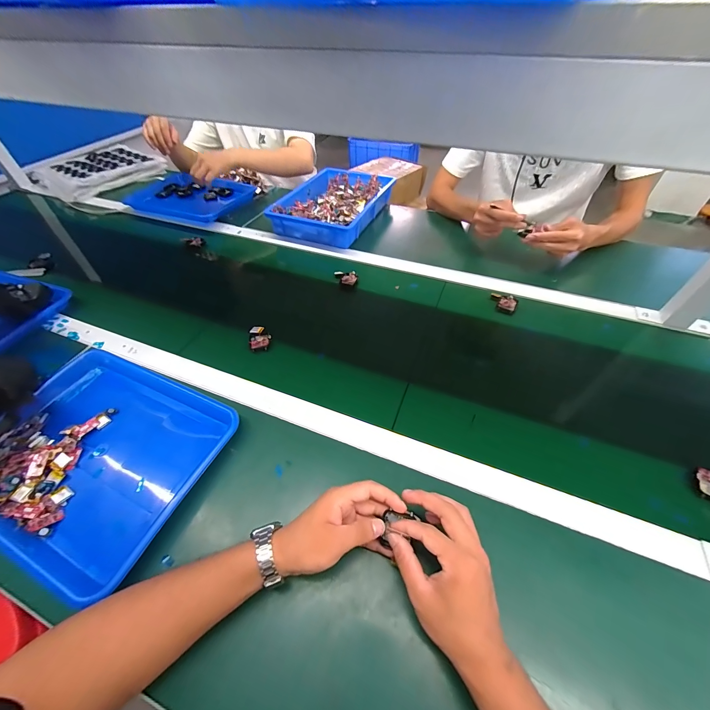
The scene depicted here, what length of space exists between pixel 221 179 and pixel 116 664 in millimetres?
1065

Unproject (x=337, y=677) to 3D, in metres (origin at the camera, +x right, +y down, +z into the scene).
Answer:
(-0.017, 0.312, 0.299)

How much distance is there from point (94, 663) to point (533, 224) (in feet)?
2.963

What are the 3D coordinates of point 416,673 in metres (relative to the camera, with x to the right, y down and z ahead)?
(0.058, 0.304, 0.295)

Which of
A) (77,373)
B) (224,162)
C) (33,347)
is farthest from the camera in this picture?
(224,162)

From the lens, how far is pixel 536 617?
0.325 meters

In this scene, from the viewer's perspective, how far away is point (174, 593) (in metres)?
0.288

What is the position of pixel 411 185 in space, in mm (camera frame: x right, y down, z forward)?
(389, -1176, 2140)

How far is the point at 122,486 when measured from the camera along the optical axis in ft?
1.311

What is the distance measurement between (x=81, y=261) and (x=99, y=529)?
1.224 metres

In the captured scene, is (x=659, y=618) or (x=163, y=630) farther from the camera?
(x=659, y=618)

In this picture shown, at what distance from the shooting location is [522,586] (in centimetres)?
34.3

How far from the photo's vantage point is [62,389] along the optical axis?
493 mm

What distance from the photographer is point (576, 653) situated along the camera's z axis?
302 mm

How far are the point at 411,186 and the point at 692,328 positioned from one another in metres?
1.947

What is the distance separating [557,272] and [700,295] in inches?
10.45

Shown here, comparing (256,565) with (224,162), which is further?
(224,162)

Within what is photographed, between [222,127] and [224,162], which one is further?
[222,127]

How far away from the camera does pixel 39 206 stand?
3.355ft

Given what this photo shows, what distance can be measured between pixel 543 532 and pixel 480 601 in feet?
0.496

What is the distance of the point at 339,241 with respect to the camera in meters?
0.742

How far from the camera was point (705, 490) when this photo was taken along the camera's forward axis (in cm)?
38.8

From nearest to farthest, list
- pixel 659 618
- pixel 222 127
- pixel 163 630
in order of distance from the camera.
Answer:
pixel 163 630, pixel 659 618, pixel 222 127
